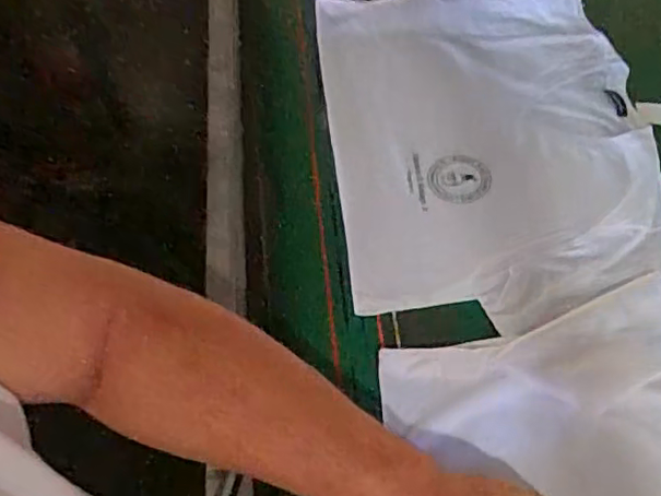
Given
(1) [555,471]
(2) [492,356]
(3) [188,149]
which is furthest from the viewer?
(3) [188,149]

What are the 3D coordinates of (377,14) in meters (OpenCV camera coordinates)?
(0.077, -0.318, 0.925)

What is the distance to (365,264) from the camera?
2.268 ft

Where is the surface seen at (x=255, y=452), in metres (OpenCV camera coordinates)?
(-0.043, 0.129, 0.412)

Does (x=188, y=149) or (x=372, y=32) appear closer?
(x=372, y=32)

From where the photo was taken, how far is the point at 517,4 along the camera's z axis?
35.44 inches

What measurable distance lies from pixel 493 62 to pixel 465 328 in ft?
1.38

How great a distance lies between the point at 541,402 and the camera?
0.56m

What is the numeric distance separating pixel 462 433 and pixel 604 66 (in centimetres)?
54.9

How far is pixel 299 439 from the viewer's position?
16.09 inches

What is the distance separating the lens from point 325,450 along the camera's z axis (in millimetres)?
408

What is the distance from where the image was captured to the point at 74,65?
1.66 metres

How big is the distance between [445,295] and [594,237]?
0.588ft

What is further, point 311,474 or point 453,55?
point 453,55

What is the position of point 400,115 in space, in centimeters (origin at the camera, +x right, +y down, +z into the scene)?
(9.7, -16.6, 83.0)

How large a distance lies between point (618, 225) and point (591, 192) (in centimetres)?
5.5

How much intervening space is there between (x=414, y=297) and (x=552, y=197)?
0.675ft

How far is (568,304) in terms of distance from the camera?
2.030 ft

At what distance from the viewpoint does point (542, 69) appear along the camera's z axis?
0.85m

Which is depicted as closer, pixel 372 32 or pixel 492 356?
pixel 492 356

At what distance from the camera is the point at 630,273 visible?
0.62 m

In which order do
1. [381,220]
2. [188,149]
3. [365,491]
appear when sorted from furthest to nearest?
[188,149], [381,220], [365,491]

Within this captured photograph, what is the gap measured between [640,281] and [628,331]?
0.07m
